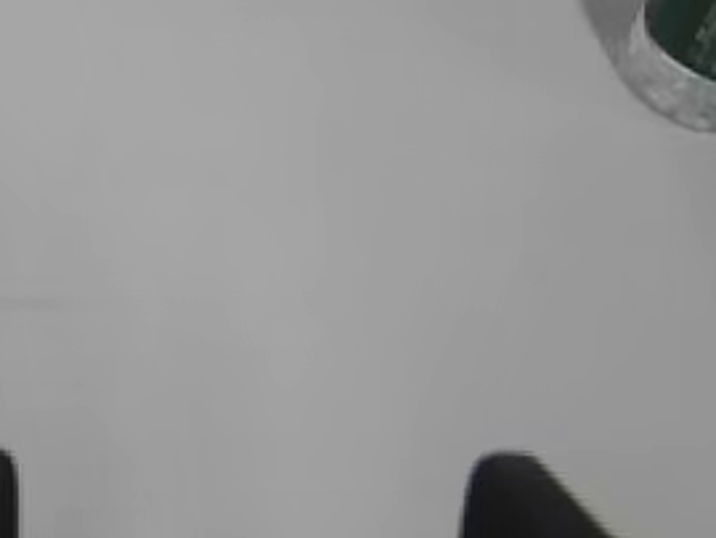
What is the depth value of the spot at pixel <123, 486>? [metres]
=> 0.361 meters
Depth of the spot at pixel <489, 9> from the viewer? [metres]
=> 0.506 meters
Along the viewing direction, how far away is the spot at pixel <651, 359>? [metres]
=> 0.417 meters
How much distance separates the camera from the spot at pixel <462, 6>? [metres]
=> 0.505 meters
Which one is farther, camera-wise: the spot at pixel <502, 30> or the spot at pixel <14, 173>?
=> the spot at pixel <502, 30>
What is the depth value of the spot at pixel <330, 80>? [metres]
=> 0.469 meters
